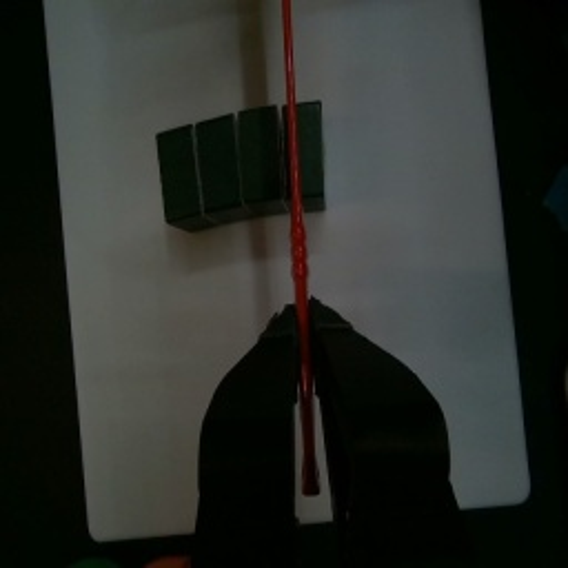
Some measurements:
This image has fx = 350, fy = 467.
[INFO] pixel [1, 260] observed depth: 9.2 inches
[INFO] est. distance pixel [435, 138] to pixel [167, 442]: 8.5 inches
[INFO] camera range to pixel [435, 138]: 8.0 inches
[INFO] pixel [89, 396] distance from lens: 8.9 inches
